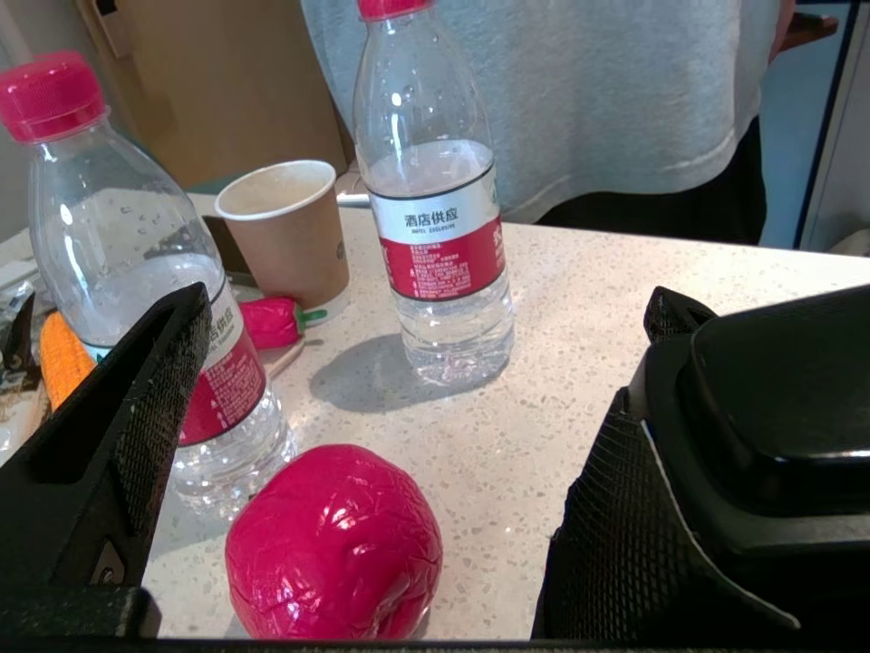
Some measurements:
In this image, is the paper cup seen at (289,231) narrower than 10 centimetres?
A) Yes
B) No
A) Yes
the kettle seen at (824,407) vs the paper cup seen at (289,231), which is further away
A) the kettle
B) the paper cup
B) the paper cup
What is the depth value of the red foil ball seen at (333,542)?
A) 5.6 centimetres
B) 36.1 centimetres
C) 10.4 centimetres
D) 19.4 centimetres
D) 19.4 centimetres
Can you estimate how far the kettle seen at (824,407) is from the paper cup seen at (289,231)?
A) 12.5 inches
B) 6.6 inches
A) 12.5 inches
